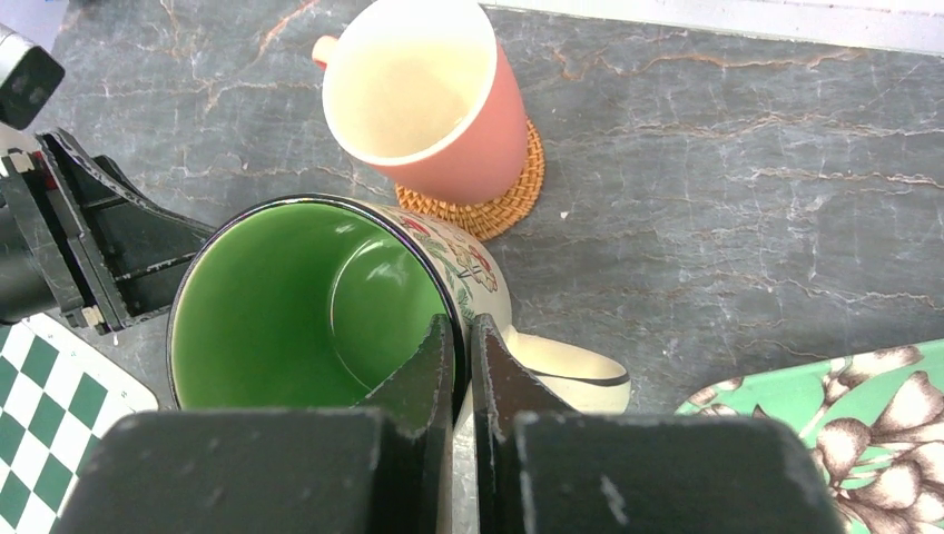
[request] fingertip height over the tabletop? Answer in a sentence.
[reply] To bring its tips level with the tabletop, the hand must descend 5 inches.
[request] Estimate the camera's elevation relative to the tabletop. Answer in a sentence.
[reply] The camera is 11 inches above the tabletop.
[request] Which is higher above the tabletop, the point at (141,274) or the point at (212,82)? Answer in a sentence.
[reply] Of the point at (141,274) and the point at (212,82), the point at (141,274) is higher.
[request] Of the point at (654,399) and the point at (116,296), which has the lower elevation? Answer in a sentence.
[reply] The one that's lower is the point at (654,399).
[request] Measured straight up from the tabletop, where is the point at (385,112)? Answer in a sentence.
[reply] The point at (385,112) is 3 inches above the tabletop.
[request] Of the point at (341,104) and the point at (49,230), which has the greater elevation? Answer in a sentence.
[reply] The one that's higher is the point at (49,230).
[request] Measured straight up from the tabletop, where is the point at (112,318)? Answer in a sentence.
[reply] Measured up from the tabletop, the point at (112,318) is at 5 inches.
